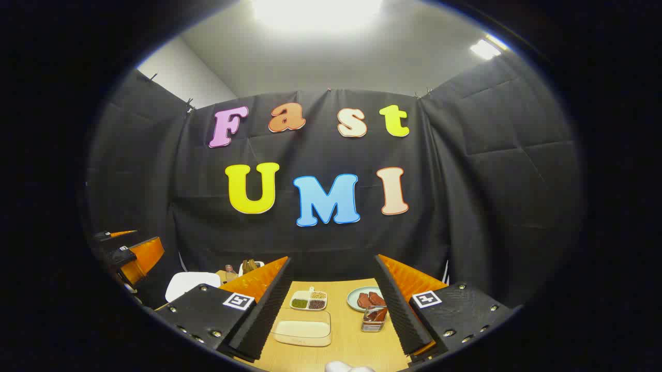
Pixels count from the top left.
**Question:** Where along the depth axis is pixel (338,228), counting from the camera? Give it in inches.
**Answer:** From the viewpoint of this photo, pixel (338,228) is 33.9 in away.

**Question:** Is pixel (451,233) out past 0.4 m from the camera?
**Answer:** Yes

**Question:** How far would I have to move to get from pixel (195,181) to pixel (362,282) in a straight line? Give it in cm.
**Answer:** Measured in 3D, the distance from pixel (195,181) to pixel (362,282) is 117.3 cm.

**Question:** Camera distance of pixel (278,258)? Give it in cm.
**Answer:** Pixel (278,258) appears at a camera distance of 80.9 cm.

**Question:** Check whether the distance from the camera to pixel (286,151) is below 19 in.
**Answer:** No

